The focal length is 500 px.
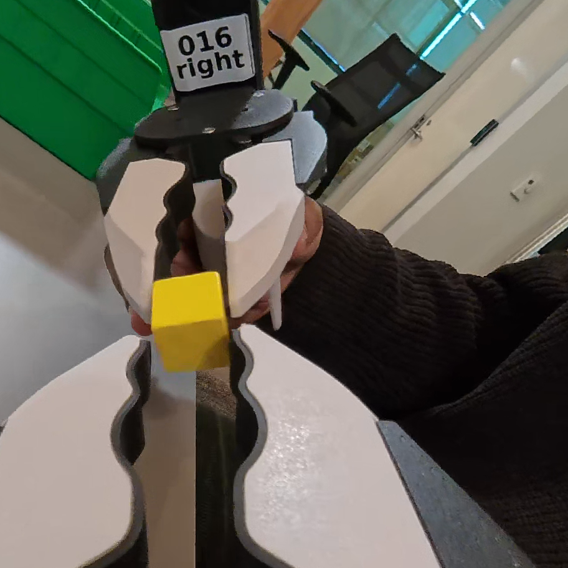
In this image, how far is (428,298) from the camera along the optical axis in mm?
372

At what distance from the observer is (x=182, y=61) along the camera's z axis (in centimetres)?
25.1

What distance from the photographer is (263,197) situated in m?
0.181

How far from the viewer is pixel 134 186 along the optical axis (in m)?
0.200

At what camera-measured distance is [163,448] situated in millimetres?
245

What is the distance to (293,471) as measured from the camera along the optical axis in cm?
8.0

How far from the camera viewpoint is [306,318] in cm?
34.2

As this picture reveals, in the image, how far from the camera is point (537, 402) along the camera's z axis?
30.7 centimetres

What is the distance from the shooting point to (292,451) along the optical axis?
0.084 m
